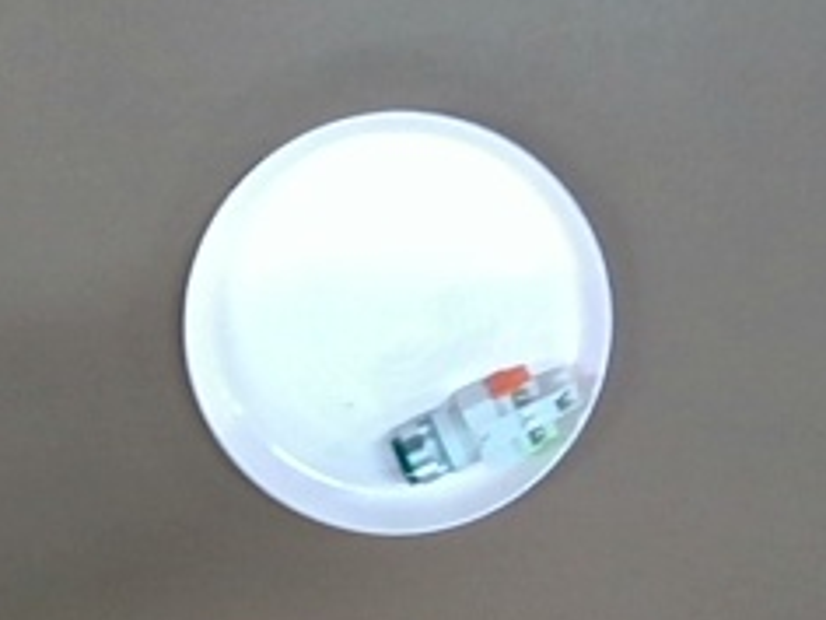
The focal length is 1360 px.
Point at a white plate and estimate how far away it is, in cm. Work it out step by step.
Pixel: (400, 257)
Endpoints: (187, 324), (610, 324)
Span in pixels = 610 - 187 = 423 px
Real span ≈ 18.5 cm
Distance from the camera = focal length * real span / span in pixels = 1360 * 18.5 / 423 = 59.5 cm
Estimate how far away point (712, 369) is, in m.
0.61
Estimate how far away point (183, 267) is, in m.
0.60
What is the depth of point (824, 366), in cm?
60.9
